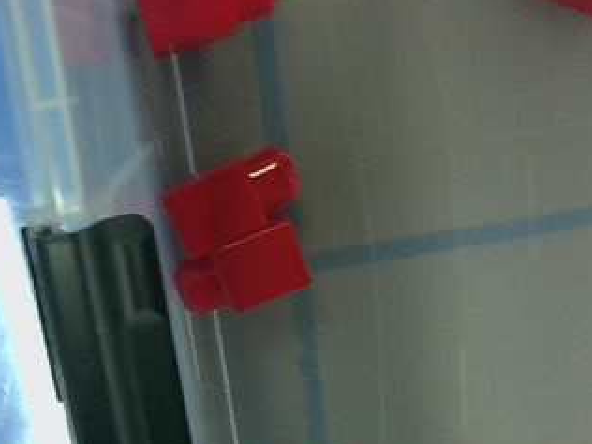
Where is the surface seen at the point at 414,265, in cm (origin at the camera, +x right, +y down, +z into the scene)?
(5.7, 2.1, 42.6)

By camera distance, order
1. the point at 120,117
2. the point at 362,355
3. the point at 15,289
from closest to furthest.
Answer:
the point at 120,117 < the point at 15,289 < the point at 362,355

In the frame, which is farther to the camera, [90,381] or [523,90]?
[523,90]

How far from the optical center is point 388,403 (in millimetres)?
435

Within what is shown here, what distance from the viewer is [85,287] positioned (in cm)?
23.0

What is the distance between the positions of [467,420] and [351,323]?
0.081 m

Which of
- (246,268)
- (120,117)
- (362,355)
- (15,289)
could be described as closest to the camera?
(120,117)

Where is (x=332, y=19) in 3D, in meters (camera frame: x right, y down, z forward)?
(0.016, -0.090, 0.402)

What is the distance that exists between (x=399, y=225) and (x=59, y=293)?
0.225 metres

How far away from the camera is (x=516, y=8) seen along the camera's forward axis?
16.30 inches

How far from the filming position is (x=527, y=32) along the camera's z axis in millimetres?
417

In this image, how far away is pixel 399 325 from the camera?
0.430m

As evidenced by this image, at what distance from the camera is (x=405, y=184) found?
41.9 centimetres

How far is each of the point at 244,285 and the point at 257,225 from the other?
0.027m

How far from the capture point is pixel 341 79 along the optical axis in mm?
407

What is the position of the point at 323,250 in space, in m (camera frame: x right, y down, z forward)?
(0.013, 0.014, 0.418)

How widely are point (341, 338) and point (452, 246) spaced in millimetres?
69

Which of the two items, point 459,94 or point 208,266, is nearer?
point 208,266

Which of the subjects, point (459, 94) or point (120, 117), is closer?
point (120, 117)

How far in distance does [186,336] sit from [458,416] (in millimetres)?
144

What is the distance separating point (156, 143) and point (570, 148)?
19.5 cm

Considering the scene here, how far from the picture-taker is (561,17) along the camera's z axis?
1.371 ft

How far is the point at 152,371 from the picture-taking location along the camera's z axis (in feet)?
0.791
